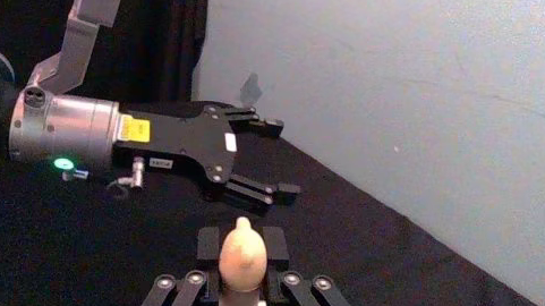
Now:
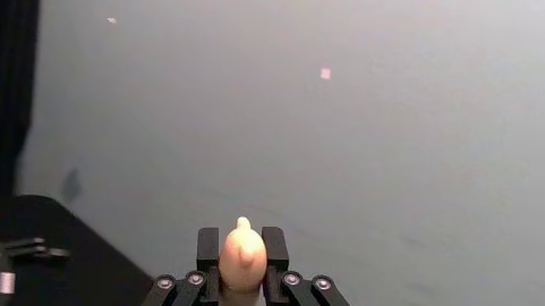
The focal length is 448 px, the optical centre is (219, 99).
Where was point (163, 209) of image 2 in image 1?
[359, 105]
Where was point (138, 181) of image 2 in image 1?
[328, 79]
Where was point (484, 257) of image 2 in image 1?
out of view
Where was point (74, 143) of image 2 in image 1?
[252, 47]
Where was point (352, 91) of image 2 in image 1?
out of view
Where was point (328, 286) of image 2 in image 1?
on the gripper
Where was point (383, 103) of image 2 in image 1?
out of view
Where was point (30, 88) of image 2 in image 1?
out of view
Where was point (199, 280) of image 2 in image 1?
on the gripper
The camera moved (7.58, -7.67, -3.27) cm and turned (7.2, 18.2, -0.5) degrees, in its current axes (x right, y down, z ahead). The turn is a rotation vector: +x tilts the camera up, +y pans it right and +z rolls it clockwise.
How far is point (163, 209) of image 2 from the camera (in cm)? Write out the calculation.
Match in image 1: (359, 105)
Lens distortion: small
Corrected for the turn = (359, 105) rotated by (-7.2, -18.2, 0.5) degrees = (213, 161)
Disparity in x = 213 - 163 = 50 px
Pixels from centre = 213 - 219 = -6 px
Depth = (focal length * move right - pixels from centre * move ahead) / disparity = (448 * 7.58 - (-6) * (-3.27)) / 50 = (3395.84 - 19.62) / 50 = 3376.22 / 50 = 67.5 cm
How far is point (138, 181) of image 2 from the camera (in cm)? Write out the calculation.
Match in image 1: (328, 79)
Lens distortion: small
Corrected for the turn = (328, 79) rotated by (-7.2, -18.2, 0.5) degrees = (183, 136)
Disparity in x = 183 - 138 = 45 px
Pixels from centre = 183 - 219 = -36 px
Depth = (focal length * move right - pixels from centre * move ahead) / disparity = (448 * 7.58 - (-36) * (-3.27)) / 45 = (3395.84 - 117.72) / 45 = 3278.12 / 45 = 72.8 cm
